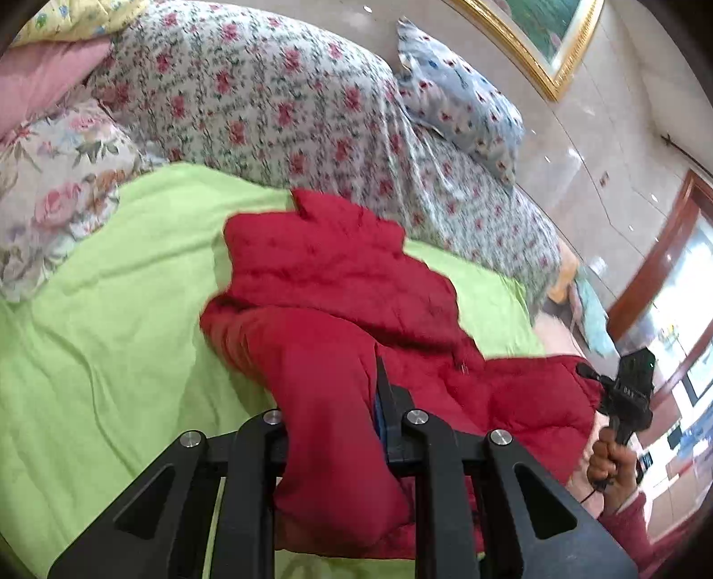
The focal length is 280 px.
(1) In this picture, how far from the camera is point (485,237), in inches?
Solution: Roughly 34 in.
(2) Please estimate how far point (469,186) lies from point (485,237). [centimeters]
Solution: About 21 cm.
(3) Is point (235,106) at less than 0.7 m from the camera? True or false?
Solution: true
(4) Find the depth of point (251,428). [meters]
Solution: Close to 0.07 m.
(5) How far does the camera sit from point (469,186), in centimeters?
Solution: Somewhere near 75 cm.
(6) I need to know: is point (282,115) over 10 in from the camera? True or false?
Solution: true
